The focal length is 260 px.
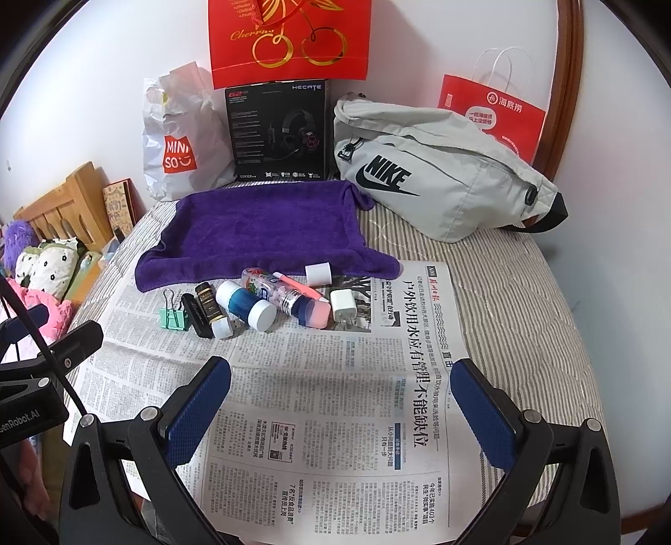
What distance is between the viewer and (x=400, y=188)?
1.315 feet

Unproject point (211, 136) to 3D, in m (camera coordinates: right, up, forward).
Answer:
(-0.269, 0.310, 0.418)

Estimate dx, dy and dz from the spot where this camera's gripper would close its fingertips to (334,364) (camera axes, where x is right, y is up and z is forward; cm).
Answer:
(-0.8, -4.7, 13.7)

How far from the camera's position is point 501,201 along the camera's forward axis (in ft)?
1.043

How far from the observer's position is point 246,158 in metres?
0.497

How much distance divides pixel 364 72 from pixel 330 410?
520 mm

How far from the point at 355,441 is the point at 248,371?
0.132 m

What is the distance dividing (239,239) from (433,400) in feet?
1.195

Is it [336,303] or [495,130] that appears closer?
[336,303]

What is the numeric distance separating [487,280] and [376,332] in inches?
8.16

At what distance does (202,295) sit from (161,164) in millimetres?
356

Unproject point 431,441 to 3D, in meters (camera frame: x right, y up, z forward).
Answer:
(0.090, -0.155, 0.211)

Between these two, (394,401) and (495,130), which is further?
(495,130)

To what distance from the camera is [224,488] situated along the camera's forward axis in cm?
16.8

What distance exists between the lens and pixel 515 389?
0.242 meters

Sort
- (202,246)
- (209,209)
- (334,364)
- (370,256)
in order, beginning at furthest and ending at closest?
(209,209)
(202,246)
(370,256)
(334,364)

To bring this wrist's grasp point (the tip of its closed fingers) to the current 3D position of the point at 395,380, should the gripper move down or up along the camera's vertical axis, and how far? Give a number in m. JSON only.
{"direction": "down", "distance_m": 0.059}

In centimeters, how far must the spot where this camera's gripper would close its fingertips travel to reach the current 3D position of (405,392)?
14.6

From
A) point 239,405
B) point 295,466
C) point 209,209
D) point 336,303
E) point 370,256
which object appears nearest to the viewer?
point 295,466

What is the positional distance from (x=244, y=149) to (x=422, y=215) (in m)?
0.399

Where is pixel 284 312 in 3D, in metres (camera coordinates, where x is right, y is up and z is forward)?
(-0.066, -0.031, 0.296)

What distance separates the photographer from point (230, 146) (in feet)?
1.578

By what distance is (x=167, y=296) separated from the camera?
0.322 meters

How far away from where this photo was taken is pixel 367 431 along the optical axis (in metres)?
0.219

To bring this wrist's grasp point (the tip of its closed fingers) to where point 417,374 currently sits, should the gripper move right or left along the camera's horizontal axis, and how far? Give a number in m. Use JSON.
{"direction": "right", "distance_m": 0.078}

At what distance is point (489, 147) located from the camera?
0.926 ft

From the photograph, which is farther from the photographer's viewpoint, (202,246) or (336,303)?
(202,246)
